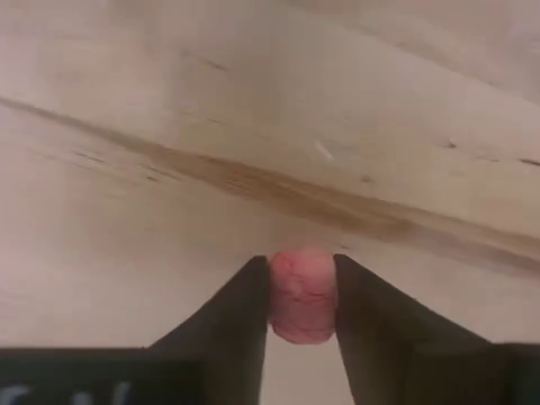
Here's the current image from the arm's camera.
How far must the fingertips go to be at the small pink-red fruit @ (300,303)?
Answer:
About 0.016 m straight-line.
